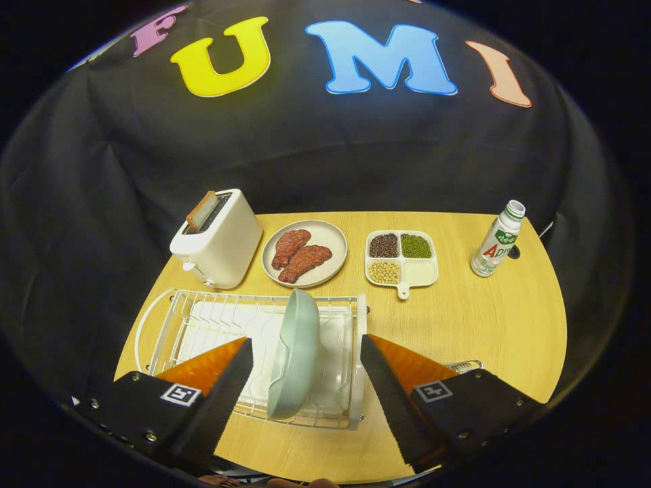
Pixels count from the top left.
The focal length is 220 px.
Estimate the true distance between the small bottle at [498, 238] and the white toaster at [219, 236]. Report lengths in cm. 53.4 cm.
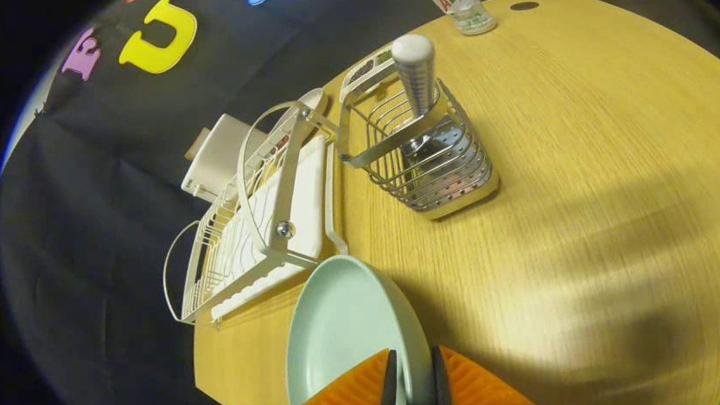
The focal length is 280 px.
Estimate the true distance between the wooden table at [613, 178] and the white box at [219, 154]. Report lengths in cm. 64.7 cm.
